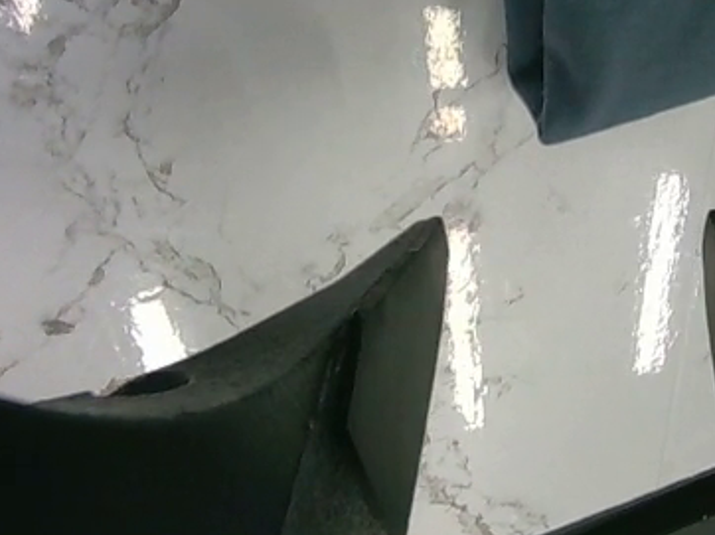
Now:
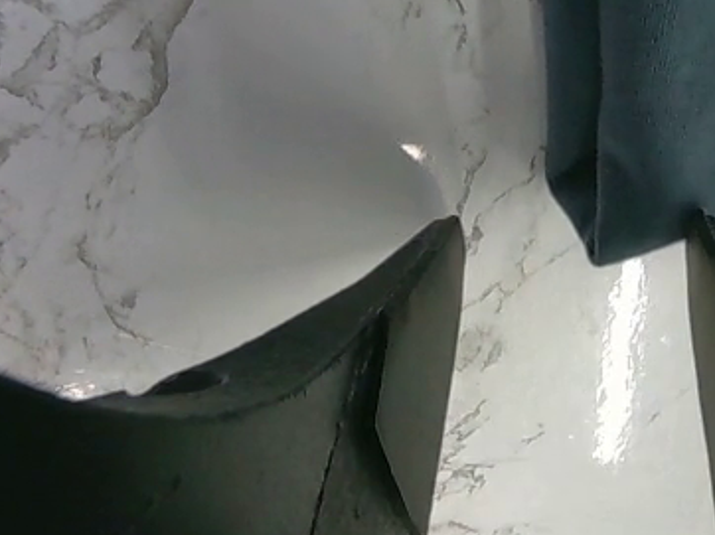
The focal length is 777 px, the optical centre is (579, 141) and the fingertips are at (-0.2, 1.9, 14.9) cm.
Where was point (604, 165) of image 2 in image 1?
[549, 59]
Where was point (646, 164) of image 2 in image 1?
[579, 57]
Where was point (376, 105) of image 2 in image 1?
[356, 7]
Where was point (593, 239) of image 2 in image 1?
[542, 122]
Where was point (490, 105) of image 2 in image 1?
[456, 7]
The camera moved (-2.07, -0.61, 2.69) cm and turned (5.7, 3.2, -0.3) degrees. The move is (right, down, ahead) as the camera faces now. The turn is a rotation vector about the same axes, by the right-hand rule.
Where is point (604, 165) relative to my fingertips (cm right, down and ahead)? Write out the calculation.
Match in image 1: (549, 59)
Lens distortion: small
Corrected for the turn = (549, 59) rotated by (-5.7, -3.2, 0.3) degrees = (506, 136)
Parallax in x = 506 - 604 = -98 px
Pixels from centre = 506 - 579 = -73 px
Depth = (focal length * move right - pixels from centre * move ahead) / parallax = (777 * (-2.07) - (-73) * 2.69) / (-98) = (-1608.39 - (-196.37)) / (-98) = -1412.02 / (-98) = 14.4 cm
Right of the camera = (x - centre x) * depth / focal length = (604 - 579) * 14.4 / 777 = 0.5 cm
Down from the camera = (y - centre y) * depth / focal length = (165 - 141) * 14.4 / 777 = 0.4 cm
Offset = (right, down, depth) - fingertips = (0.5, 0.4, 14.4) - (-0.2, 1.9, 14.9) = (0.7, -1.5, -0.5) cm
If I closed now, would that point be between the fingertips? maybe
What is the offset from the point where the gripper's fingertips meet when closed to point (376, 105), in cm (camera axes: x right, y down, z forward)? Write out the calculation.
Match in image 1: (356, 7)
Lens distortion: small
Corrected for the turn = (356, 7) rotated by (-5.7, -3.2, 0.3) degrees = (312, 83)
Parallax in x = 312 - 376 = -64 px
Pixels from centre = 312 - 579 = -267 px
Depth = (focal length * move right - pixels from centre * move ahead) / parallax = (777 * (-2.07) - (-267) * 2.69) / (-64) = (-1608.39 - (-718.23)) / (-64) = -890.16 / (-64) = 13.9 cm
Right of the camera = (x - centre x) * depth / focal length = (376 - 579) * 13.9 / 777 = -3.6 cm
Down from the camera = (y - centre y) * depth / focal length = (105 - 141) * 13.9 / 777 = -0.6 cm
Offset = (right, down, depth) - fingertips = (-3.6, -0.6, 13.9) - (-0.2, 1.9, 14.9) = (-3.4, -2.5, -1.0) cm
If I closed now, would that point be between the fingertips? no
